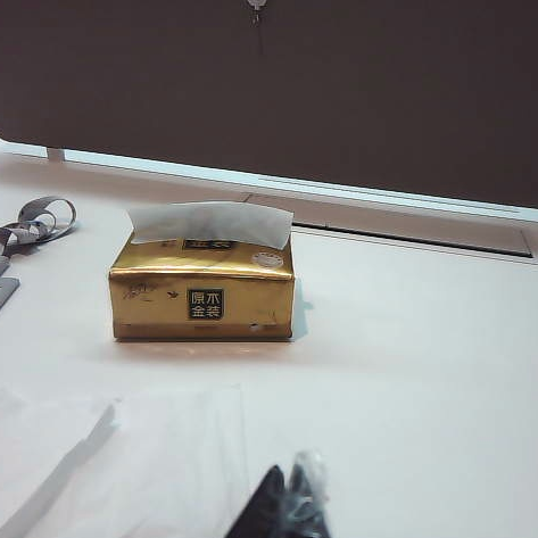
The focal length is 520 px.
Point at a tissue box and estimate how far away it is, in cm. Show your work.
Position in the image: (178, 289)
Opposite edges: (109, 278), (293, 284)
Size in pixels = √((293 - 109)² + (284 - 278)²) = 184 px
True size ≈ 13.2 cm
Distance = focal length × true size / size in pixels = 520 × 13.2 / 184 = 37.3 cm
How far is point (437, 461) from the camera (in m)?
0.316
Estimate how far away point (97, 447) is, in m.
0.300
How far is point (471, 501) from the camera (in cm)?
29.2
